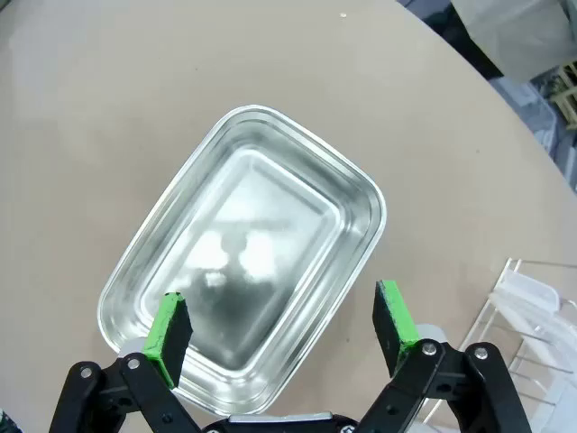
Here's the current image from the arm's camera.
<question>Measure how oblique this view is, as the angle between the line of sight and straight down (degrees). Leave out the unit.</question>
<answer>11</answer>
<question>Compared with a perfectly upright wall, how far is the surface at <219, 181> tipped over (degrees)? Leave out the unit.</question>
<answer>90</answer>
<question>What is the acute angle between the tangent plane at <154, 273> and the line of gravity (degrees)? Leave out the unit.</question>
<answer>89</answer>
